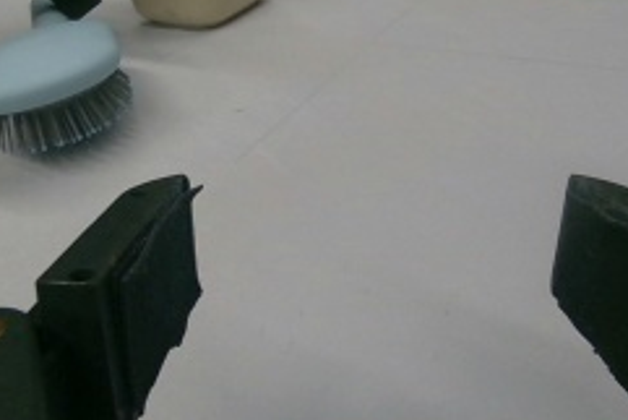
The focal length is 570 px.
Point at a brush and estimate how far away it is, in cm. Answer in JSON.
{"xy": [48, 82], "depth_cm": 23.8}
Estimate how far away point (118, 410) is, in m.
0.07
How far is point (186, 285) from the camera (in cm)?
9.1
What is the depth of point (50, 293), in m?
0.07
